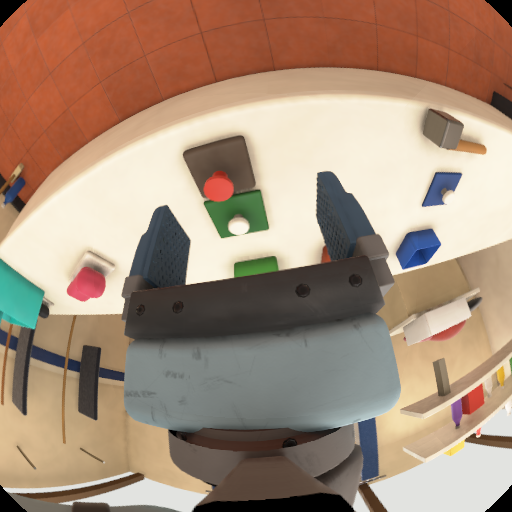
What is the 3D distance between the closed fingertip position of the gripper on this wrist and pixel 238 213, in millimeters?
217

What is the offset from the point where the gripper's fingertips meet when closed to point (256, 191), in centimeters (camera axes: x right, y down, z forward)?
(0.8, -6.9, 17.9)

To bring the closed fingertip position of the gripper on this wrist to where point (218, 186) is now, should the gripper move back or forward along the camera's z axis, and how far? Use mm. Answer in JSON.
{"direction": "forward", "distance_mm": 104}

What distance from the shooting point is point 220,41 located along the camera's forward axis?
1.940 feet

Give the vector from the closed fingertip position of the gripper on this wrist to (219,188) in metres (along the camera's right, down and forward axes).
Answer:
(-0.036, -0.050, 0.106)

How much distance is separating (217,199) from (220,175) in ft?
0.11

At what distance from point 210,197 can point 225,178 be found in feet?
0.11

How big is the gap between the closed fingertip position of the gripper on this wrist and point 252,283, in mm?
71

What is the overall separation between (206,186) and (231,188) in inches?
1.18

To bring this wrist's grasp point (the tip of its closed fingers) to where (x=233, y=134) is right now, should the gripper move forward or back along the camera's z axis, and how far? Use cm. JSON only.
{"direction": "forward", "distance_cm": 10.5}

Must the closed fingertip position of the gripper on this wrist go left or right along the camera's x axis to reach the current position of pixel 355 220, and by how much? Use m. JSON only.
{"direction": "right", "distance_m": 0.050}

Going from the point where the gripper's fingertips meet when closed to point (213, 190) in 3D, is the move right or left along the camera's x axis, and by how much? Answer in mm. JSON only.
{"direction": "left", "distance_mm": 44}

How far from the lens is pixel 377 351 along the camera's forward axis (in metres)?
0.05

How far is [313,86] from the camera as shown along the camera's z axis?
0.41 meters

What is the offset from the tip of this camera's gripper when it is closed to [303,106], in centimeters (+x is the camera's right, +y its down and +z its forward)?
(6.5, -15.4, 7.6)

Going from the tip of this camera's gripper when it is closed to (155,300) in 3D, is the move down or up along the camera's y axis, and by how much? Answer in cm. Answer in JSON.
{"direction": "down", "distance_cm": 4.7}

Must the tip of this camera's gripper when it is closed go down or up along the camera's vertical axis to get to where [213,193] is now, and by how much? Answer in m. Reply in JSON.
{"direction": "up", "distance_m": 0.046}

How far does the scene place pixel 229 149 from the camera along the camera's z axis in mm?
237

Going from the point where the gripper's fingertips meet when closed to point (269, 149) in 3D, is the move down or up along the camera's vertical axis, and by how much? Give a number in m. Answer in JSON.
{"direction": "up", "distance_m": 0.115}

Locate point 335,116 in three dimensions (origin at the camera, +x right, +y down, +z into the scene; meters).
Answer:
(0.103, -0.181, 0.213)
